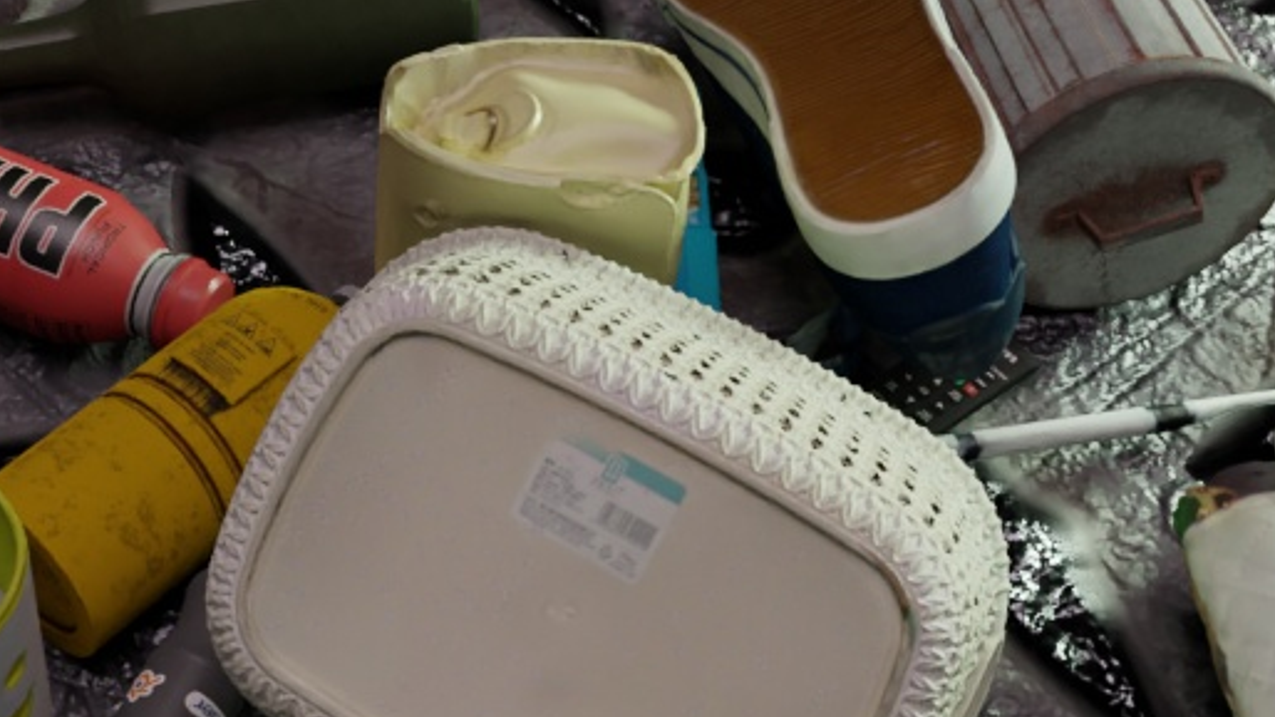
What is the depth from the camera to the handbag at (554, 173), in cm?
81.3
